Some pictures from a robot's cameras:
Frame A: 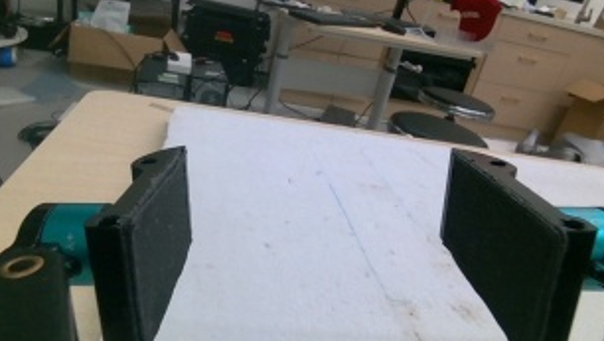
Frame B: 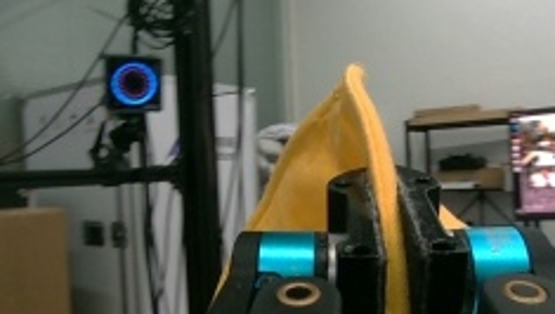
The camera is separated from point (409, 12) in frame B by 139.1 in.
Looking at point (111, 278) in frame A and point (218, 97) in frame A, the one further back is point (218, 97) in frame A.
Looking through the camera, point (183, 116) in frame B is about 56.8 in away.
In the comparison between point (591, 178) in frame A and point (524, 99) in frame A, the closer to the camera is point (591, 178) in frame A.
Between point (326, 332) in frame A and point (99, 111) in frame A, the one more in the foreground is point (326, 332) in frame A.
